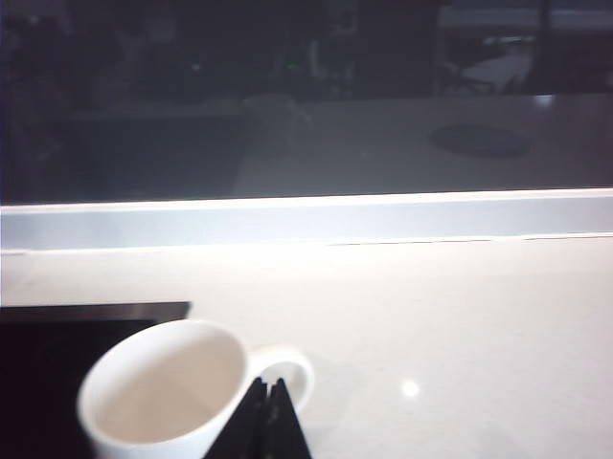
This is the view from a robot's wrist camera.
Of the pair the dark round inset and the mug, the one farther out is the dark round inset.
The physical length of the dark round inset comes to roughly 11.2 centimeters.
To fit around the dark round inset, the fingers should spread 3.5 centimeters.
